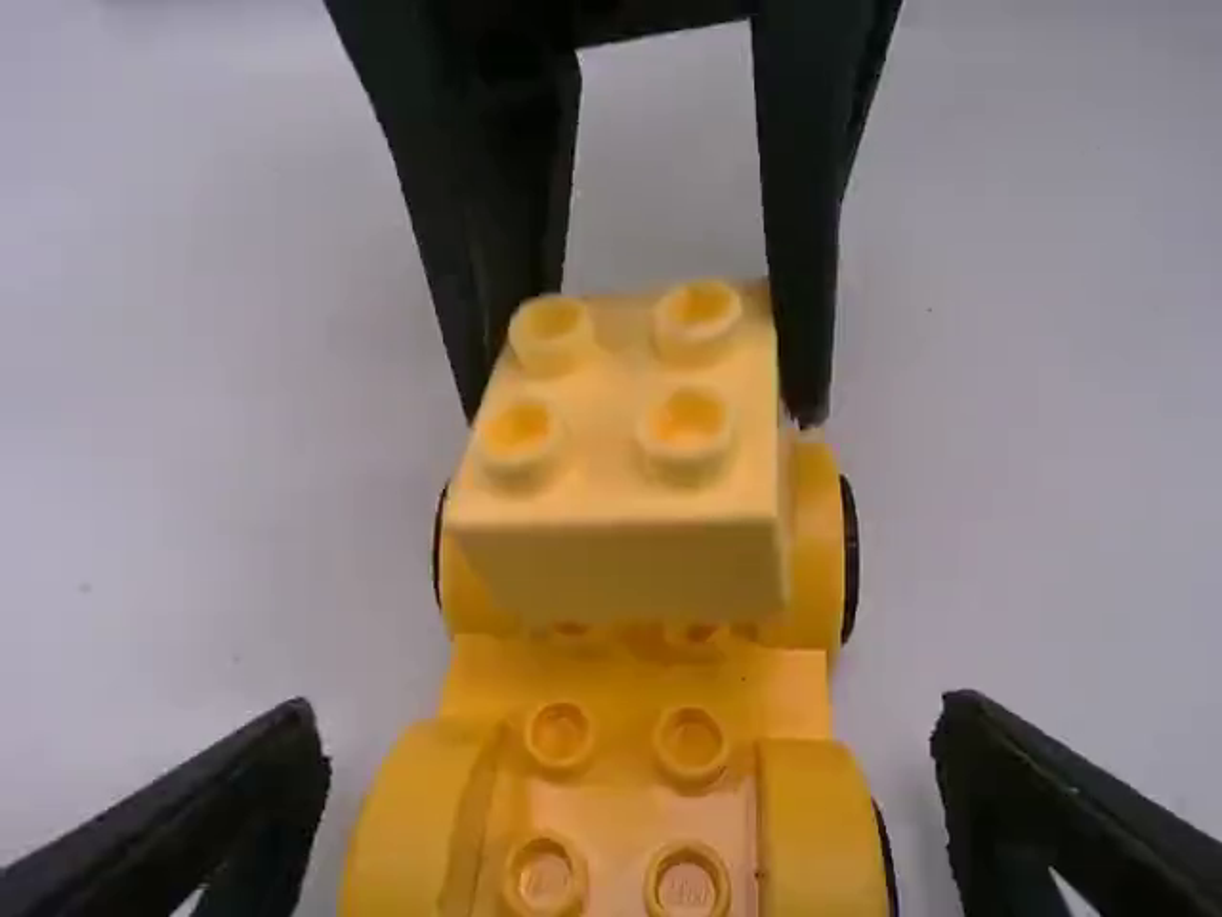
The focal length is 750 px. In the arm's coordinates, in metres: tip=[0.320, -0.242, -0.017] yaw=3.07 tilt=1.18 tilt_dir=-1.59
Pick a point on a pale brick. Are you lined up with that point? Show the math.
Pale brick: at (621, 568)
Spot straight below the gripper: (631, 736)
Error right in the image ~ 0.002 m
Error up in the image ~ 0.010 m
Image right, in the arm's axes = (cos(yaw), sin(yaw)) = (cos(3.07), sin(3.07)) = (-0.997, 0.072)
Image up, in the arm's axes = (-sin(yaw), cos(yaw)) = (-0.072, -0.997)
Move = error right * image right + error up * image up = 0.002 * (-0.997, 0.072) + 0.010 * (-0.072, -0.997) = (-0.003, -0.010) m
Target = tip + move = (0.320, -0.242) + (-0.003, -0.010) = (0.317, -0.252) m
Distance to move = sqrt((-0.003)**2 + (-0.010)**2) = 0.010 m
Lined up (within 0.02 m)? 0.010 < 0.02, so yes
